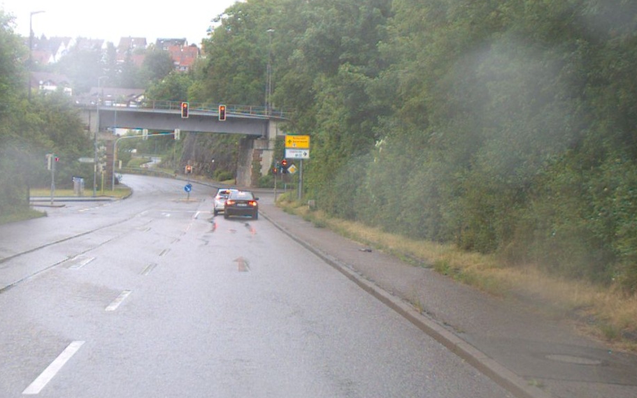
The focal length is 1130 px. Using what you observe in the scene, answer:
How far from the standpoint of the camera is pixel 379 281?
59.1 feet

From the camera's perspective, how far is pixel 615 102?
700 inches

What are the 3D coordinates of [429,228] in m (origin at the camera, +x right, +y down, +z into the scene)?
(3.05, 0.79, 31.42)

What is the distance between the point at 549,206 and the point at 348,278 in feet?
11.9

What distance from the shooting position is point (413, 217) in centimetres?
3258

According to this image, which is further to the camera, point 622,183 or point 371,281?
point 371,281

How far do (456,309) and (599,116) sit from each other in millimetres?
5488

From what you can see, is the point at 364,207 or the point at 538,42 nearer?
the point at 538,42

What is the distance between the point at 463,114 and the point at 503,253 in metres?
12.2

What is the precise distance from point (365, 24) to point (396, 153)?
12419 millimetres

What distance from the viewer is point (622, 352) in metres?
11.2

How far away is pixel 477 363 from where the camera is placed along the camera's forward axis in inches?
407

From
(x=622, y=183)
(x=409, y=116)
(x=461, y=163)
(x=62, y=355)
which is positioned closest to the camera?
(x=62, y=355)

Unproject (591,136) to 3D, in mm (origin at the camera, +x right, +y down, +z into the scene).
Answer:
(4243, -936, 17875)

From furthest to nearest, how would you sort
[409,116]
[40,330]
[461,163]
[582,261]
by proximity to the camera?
[409,116] → [461,163] → [582,261] → [40,330]

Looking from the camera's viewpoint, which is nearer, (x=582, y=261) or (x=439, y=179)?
(x=582, y=261)

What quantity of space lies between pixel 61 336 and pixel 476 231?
50.7ft

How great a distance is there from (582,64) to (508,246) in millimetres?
4451

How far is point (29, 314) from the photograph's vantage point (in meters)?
13.1

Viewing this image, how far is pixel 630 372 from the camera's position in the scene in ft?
31.9

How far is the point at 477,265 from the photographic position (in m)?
21.9

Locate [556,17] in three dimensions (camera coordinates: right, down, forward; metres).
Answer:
(4.06, -2.96, 19.55)

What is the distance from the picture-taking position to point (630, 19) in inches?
767
